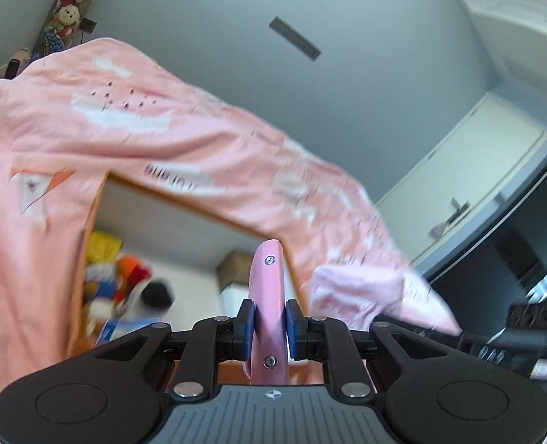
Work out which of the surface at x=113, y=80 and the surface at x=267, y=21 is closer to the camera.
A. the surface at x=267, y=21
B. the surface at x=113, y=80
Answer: B
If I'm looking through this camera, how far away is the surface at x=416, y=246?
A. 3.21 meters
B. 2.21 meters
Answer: B
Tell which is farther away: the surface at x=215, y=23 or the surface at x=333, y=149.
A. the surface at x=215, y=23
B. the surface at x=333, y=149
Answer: B
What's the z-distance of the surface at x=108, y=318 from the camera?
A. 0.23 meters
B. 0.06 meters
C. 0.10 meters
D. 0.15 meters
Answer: A
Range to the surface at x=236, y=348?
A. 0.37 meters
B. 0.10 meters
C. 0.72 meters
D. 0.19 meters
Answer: B
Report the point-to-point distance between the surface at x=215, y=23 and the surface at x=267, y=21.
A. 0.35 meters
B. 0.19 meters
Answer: A
